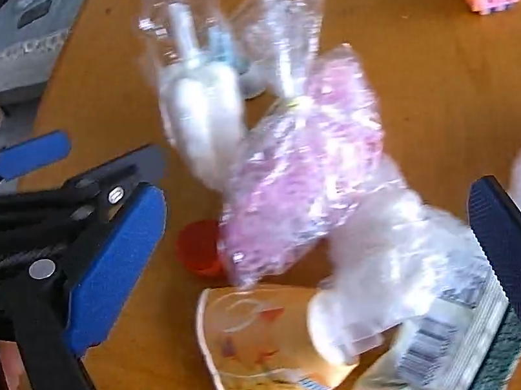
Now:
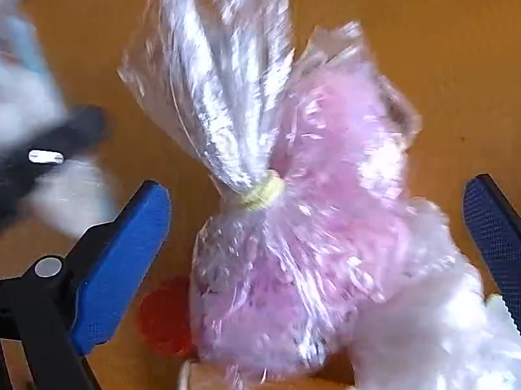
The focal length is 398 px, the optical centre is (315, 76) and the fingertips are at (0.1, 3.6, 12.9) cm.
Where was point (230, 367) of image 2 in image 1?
[246, 258]
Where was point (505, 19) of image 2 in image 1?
[438, 40]
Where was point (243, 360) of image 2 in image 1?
[250, 248]
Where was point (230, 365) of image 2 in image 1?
[246, 256]
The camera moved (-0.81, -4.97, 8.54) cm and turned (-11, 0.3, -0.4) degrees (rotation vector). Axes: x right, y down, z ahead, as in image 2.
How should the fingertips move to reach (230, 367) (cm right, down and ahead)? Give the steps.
In image 1: (246, 258)
Lens distortion: too large to triangulate
Depth ≈ 11.3 cm
Right of the camera ≈ -3.1 cm
Down from the camera ≈ 10.5 cm
From the fingertips = (right, down, depth) - fingertips = (-3.1, 10.5, 11.3) - (0.1, 3.6, 12.9) = (-3.2, 6.9, -1.6) cm
Between the fingers? no
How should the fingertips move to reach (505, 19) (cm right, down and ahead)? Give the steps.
In image 1: (438, 40)
Lens distortion: too large to triangulate
Depth ≈ 18.6 cm
Right of the camera ≈ 9.7 cm
Down from the camera ≈ -2.9 cm
From the fingertips = (right, down, depth) - fingertips = (9.7, -2.9, 18.6) - (0.1, 3.6, 12.9) = (9.6, -6.5, 5.7) cm
Between the fingers? no
